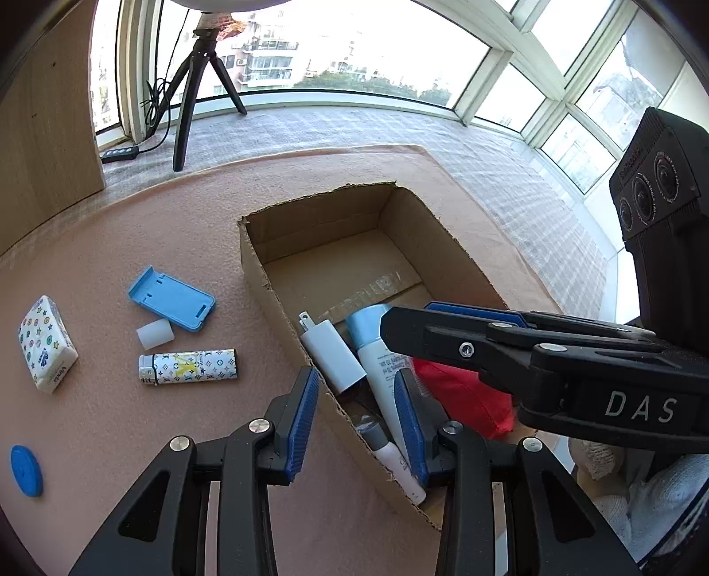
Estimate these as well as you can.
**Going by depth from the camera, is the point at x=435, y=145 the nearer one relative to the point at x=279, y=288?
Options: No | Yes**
No

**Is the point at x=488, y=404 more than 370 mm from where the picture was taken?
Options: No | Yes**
No

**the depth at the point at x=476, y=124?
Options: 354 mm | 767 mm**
767 mm

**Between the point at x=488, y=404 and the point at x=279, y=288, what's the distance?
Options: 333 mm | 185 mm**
185 mm

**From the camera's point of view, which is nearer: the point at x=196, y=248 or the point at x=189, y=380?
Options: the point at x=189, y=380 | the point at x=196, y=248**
the point at x=189, y=380

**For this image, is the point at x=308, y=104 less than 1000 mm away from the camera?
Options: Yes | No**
Yes

